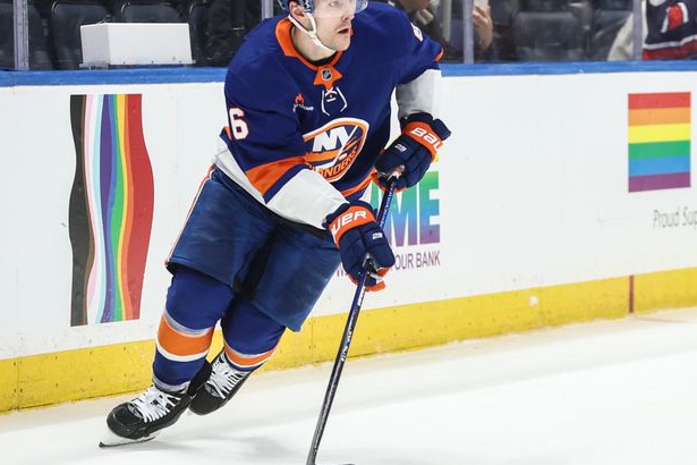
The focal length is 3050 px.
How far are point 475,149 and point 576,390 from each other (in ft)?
6.19

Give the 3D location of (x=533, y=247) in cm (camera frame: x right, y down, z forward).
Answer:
(66, 6, 1096)

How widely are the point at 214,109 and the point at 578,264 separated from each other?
101 inches

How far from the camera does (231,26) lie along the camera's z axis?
9399mm

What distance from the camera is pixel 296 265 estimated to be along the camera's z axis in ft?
23.5

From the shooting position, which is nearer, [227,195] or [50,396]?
[227,195]

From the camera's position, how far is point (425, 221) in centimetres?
1019

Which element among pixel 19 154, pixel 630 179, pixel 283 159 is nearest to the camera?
pixel 283 159

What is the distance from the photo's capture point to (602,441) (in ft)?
24.4

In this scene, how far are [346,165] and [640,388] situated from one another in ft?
6.65

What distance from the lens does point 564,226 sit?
11.2 meters

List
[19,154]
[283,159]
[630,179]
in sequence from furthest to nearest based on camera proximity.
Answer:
1. [630,179]
2. [19,154]
3. [283,159]

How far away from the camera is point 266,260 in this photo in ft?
23.6

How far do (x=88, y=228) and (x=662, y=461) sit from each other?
6.82 feet

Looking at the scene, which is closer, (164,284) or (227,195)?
(227,195)

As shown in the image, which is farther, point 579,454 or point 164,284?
point 164,284

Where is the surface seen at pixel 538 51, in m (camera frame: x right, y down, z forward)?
(0.69, -0.66, 11.11)

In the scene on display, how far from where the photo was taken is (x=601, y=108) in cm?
1136

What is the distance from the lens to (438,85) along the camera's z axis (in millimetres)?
7433

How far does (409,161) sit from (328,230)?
0.55 metres

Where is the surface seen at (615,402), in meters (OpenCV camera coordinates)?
(0.74, 0.47, 8.45)

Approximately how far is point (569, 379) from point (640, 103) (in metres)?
2.67

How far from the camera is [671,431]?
765 centimetres
